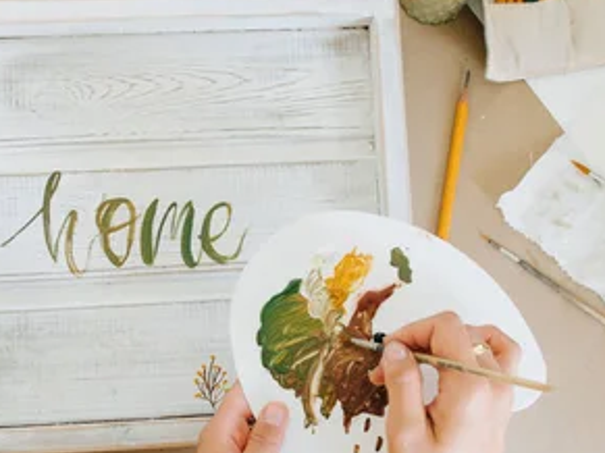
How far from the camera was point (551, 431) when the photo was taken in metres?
0.83

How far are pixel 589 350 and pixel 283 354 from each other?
0.31 metres

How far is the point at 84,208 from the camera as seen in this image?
0.75m

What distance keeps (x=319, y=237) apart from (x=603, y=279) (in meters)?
0.30

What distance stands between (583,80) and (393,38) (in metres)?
0.20

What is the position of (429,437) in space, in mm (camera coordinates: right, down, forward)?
(88, 148, 636)

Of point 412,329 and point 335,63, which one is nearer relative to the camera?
point 412,329

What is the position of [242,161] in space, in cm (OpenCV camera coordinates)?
(-5, -6, 77)

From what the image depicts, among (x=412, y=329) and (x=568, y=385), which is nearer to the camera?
(x=412, y=329)

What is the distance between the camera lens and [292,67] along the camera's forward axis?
787 mm

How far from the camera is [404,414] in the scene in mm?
631

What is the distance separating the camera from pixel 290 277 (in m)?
0.69

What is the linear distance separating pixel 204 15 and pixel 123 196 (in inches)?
6.8

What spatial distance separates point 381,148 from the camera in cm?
78

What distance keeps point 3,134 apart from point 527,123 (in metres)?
0.48

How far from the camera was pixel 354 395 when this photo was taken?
2.28 ft

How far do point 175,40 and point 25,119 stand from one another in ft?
0.48

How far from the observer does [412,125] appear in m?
0.85

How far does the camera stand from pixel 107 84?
0.77 meters

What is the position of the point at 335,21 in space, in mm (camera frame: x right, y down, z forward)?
(29, -180, 788)
